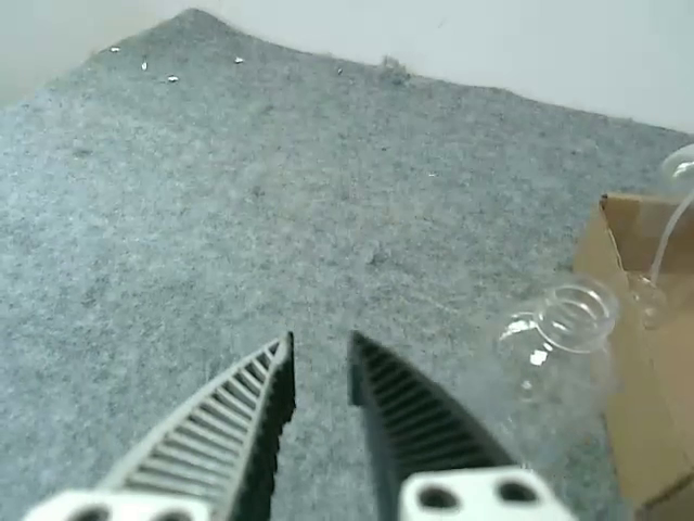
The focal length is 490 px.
### In this picture, how far from the camera is the spot at (486, 183)? Roughly is fine. Tell me briefly.
It's about 0.39 metres away.

### Report the point-to-point distance between the spot at (557, 154) and the spot at (142, 83). Roughly is fine. Tell me briefly.
Close to 0.39 metres.

### Please report the distance between the lens and the spot at (153, 263). Roughly is fine. Tell me briefly.
Estimated at 0.32 metres.

### How much distance separates the camera from the spot at (557, 154)? Roughly is fine. Tell me briefly.
Looks like 0.42 metres.

### The spot at (444, 148) — depth? Roughly is fine. Tell me briefly.
Maybe 0.42 metres.

